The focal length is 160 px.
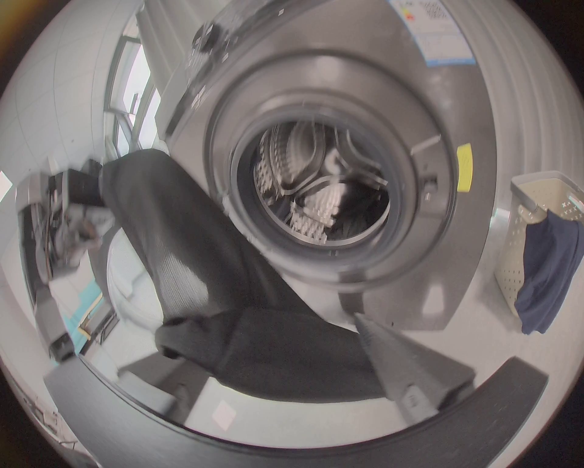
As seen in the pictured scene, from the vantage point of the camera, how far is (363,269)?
0.958 ft

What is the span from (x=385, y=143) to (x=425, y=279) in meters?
0.247

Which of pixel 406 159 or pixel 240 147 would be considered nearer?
pixel 406 159

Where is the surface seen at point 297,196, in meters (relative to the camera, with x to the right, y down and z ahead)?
(0.020, -0.147, 0.617)

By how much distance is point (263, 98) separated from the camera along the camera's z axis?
7.02 inches

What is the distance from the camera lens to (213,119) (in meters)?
0.221

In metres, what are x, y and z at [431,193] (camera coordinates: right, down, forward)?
(0.178, -0.052, 0.159)

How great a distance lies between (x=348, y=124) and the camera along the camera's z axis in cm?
15.7

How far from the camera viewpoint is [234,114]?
208 mm

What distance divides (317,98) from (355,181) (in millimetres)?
359

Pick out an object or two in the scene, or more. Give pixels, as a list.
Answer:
- cloth (273, 354)

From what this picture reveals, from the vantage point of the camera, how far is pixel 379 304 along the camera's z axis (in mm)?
331

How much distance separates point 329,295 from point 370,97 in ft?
1.350

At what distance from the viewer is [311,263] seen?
1.171 ft

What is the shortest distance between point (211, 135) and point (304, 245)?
1.077 feet

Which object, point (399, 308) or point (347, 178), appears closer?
point (399, 308)

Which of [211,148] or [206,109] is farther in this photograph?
[211,148]

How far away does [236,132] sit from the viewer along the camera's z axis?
0.229 metres
